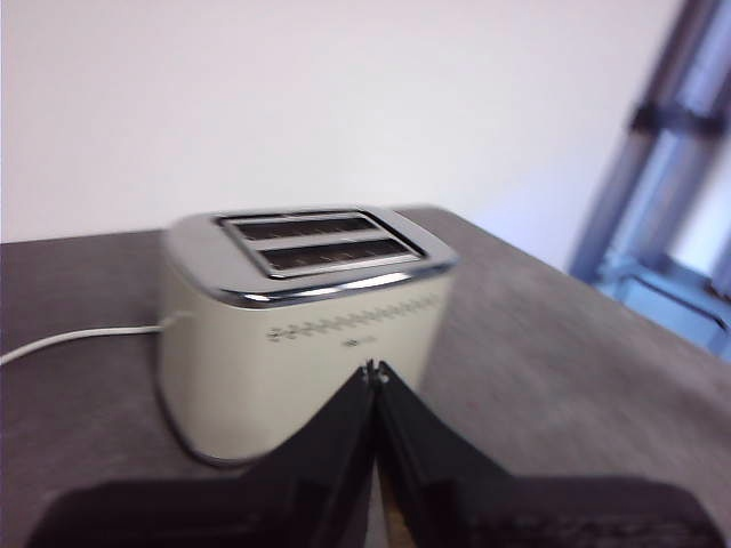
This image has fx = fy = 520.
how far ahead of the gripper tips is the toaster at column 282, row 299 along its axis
8.7 in.
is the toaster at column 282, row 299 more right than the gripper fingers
No.
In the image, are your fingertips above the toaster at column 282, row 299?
No.
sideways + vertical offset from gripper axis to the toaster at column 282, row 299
Left 2.5 in, down 2.9 in.
